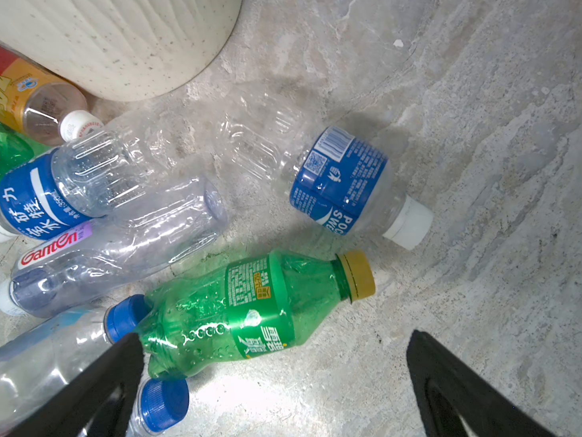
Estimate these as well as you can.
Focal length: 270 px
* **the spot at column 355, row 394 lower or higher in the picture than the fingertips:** lower
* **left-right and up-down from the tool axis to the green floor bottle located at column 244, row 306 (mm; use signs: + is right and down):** (-16, 43)
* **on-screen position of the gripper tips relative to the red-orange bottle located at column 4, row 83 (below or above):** below
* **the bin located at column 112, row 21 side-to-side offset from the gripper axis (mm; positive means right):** -105
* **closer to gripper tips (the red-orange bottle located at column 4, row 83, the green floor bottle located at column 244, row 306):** green floor bottle
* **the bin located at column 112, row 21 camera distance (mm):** 179
